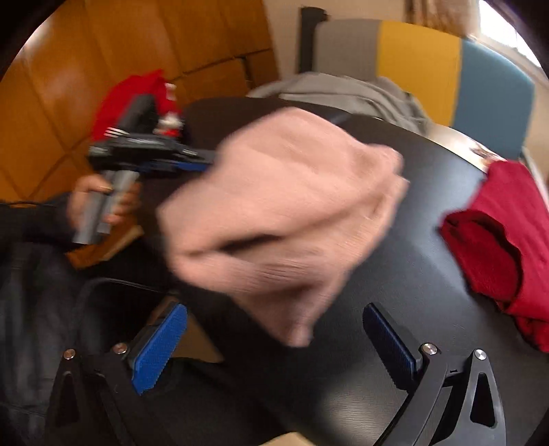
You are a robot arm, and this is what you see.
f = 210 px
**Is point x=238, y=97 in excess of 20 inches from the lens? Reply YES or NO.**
YES.

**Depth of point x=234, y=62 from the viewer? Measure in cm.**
Its depth is about 101.7 centimeters.

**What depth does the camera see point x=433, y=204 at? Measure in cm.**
Approximately 25.7 centimeters.

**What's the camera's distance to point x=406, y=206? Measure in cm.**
I'd say 26.4 centimeters.

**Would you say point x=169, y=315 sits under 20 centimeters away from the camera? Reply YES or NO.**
YES.

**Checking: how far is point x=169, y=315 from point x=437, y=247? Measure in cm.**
I get 29.7 centimeters.

